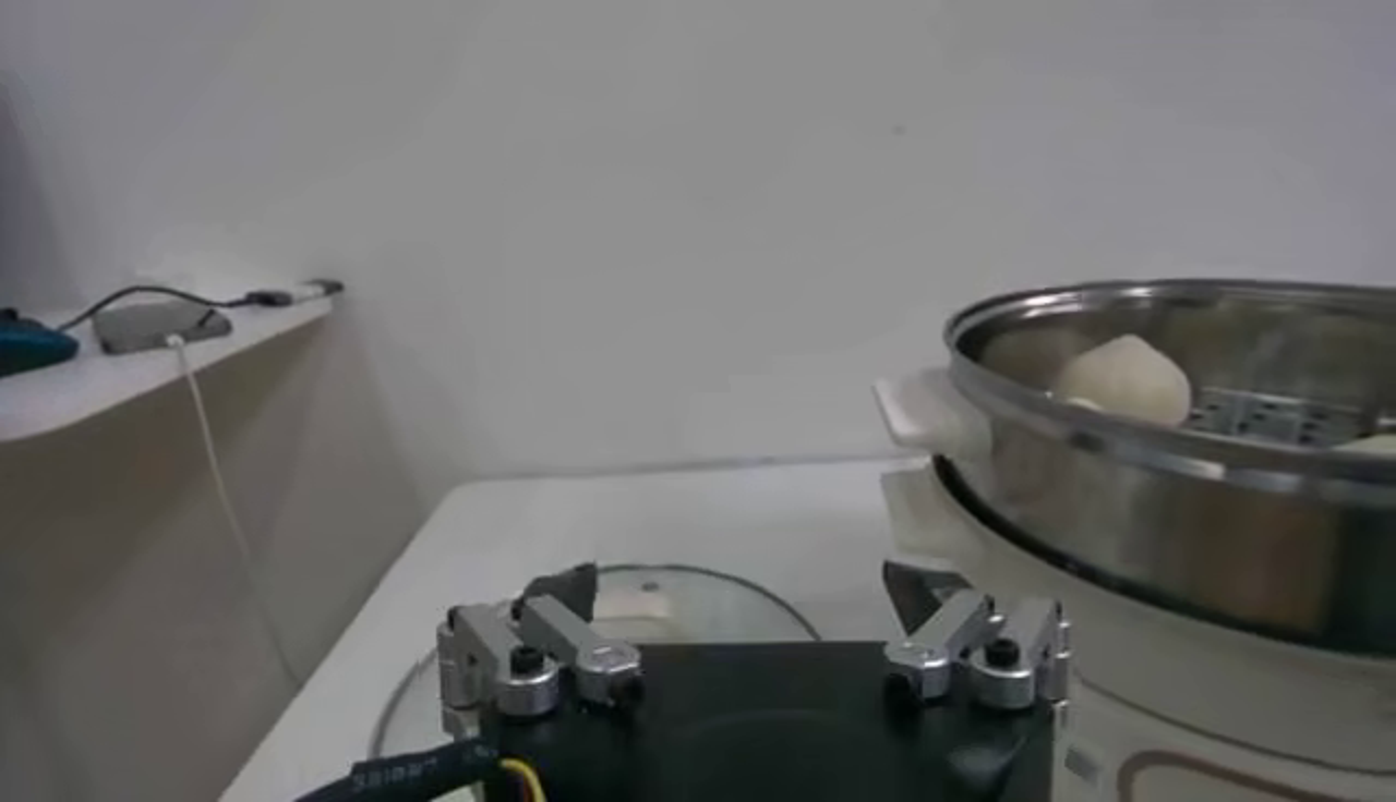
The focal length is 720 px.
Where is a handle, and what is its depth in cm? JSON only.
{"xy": [932, 419], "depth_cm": 33.9}
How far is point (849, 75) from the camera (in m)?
0.64
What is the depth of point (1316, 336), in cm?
43.3
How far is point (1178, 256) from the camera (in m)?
0.69
